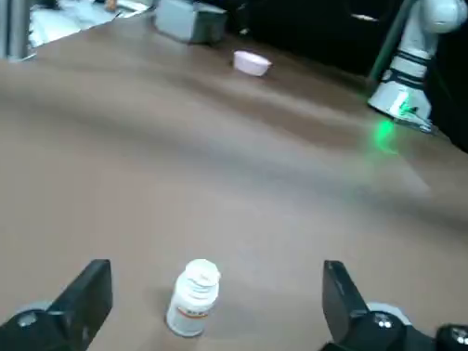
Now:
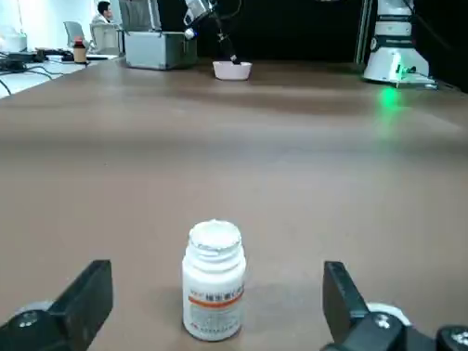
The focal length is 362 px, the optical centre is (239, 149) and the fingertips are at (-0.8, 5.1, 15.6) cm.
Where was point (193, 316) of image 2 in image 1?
[175, 318]
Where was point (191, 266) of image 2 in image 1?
[182, 288]
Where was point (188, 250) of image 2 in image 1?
[181, 276]
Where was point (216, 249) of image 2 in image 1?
[200, 284]
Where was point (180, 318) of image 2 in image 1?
[164, 315]
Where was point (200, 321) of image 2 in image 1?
[178, 323]
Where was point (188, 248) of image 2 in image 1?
[181, 275]
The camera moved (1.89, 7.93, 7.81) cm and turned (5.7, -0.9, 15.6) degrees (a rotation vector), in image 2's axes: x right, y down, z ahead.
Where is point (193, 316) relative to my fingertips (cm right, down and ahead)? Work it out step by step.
Match in image 1: (175, 318)
Lens distortion: small
With the camera's turn undone = (175, 318) rotated by (-5.7, 0.9, -15.6) degrees = (233, 375)
Disparity in y = 375 − 316 = 59 px
Pixels from centre = 375 − 149 = 226 px
Depth = (focal length × move down − pixels from centre × move ahead) ÷ disparity = (362 × 7.93 − 226 × 7.81) ÷ 59 = (2870.66 − 1765.06) ÷ 59 = 1105.6 ÷ 59 = 18.7 cm
Right of the camera = (x − centre x) × depth ÷ focal length = (193 − 239) × 18.7 ÷ 362 = -2.4 cm
Down from the camera = (y − centre y) × depth ÷ focal length = (316 − 149) × 18.7 ÷ 362 = 8.6 cm
Offset = (right, down, depth) − fingertips = (-2.4, 8.6, 18.7) − (-0.8, 5.1, 15.6) = (-1.6, 3.5, 3.1) cm
Between the fingers? no
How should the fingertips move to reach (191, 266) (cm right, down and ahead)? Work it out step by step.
Match in image 1: (182, 288)
Lens distortion: small
With the camera's turn undone = (182, 288) rotated by (-5.7, 0.9, -15.6) degrees = (231, 341)
Disparity in y = 341 − 266 = 75 px
Pixels from centre = 341 − 149 = 192 px
Depth = (focal length × move down − pixels from centre × move ahead) ÷ disparity = (362 × 7.93 − 192 × 7.81) ÷ 75 = (2870.66 − 1499.52) ÷ 75 = 1371.14 ÷ 75 = 18.3 cm
Right of the camera = (x − centre x) × depth ÷ focal length = (191 − 239) × 18.3 ÷ 362 = -2.4 cm
Down from the camera = (y − centre y) × depth ÷ focal length = (266 − 149) × 18.3 ÷ 362 = 5.9 cm
Offset = (right, down, depth) − fingertips = (-2.4, 5.9, 18.3) − (-0.8, 5.1, 15.6) = (-1.6, 0.8, 2.7) cm
Between the fingers? no
